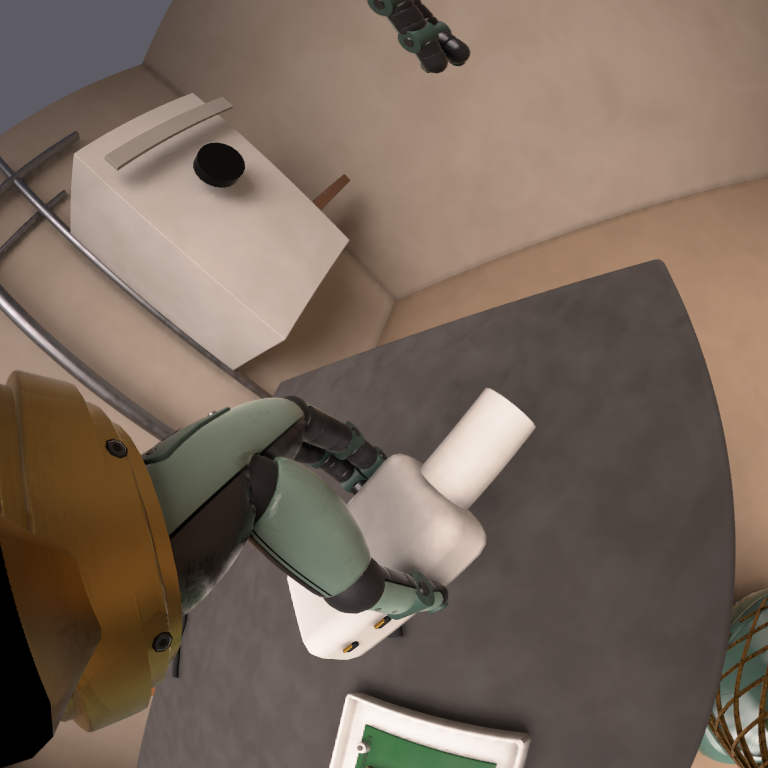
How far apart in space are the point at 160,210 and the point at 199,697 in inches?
47.65

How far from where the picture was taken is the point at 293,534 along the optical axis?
0.069m

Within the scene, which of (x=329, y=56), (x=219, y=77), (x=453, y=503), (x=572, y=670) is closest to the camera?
(x=453, y=503)

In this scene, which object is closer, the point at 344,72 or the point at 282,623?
the point at 282,623

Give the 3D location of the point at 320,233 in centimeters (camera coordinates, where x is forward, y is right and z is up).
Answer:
(124.8, -25.7, 60.9)

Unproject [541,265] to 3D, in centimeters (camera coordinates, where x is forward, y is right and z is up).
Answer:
(155.4, 82.7, 62.2)

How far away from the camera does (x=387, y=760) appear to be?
15.5cm

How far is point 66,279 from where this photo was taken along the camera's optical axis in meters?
0.899

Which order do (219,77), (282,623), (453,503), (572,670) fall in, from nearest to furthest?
(453,503) < (572,670) < (282,623) < (219,77)

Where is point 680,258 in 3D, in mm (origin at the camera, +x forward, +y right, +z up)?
(949, 1249, 529)

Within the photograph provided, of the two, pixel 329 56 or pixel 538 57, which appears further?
pixel 329 56

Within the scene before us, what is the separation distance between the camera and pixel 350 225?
6.493 ft

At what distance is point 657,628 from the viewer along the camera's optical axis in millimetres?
126

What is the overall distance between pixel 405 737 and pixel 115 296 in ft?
5.305

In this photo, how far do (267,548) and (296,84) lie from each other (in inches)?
80.43

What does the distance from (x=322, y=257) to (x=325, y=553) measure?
130.1 cm

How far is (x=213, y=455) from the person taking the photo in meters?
0.064

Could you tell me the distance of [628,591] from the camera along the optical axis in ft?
0.518

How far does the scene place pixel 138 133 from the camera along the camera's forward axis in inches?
27.26

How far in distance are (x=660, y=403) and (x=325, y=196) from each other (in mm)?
1511

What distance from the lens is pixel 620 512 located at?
198 mm

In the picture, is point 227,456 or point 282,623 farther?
point 282,623

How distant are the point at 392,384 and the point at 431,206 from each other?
1.602m
